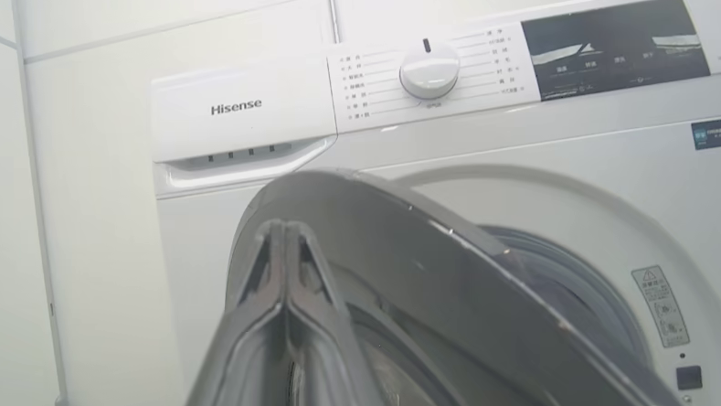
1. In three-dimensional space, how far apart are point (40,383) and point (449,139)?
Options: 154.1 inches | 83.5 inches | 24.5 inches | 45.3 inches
45.3 inches
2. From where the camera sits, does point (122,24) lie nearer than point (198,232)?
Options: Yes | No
No
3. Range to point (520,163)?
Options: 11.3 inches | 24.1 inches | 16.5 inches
16.5 inches
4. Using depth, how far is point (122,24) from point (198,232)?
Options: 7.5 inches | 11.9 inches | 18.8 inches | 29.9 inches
29.9 inches
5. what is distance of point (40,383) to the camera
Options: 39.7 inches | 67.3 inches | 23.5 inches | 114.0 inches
39.7 inches
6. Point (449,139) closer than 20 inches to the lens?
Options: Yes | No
Yes
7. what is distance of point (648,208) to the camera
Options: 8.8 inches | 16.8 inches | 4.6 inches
16.8 inches
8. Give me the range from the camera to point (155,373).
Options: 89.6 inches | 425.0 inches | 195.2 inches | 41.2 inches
41.2 inches
